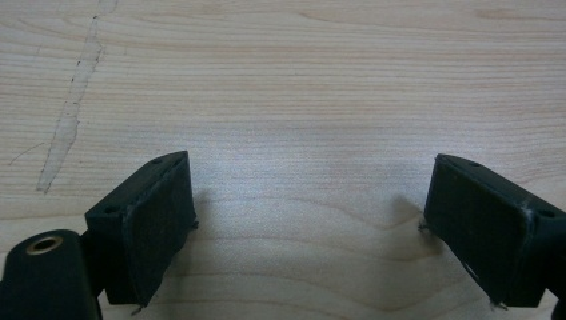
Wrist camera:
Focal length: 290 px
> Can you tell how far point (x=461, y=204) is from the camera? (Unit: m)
The camera is 0.077 metres from point (x=461, y=204).
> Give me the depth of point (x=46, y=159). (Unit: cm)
The camera is 11.7 centimetres from point (x=46, y=159).
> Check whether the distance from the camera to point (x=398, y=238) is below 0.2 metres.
Yes.
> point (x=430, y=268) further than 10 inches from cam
No.
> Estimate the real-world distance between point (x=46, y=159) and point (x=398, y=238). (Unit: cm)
approx 14.2 centimetres
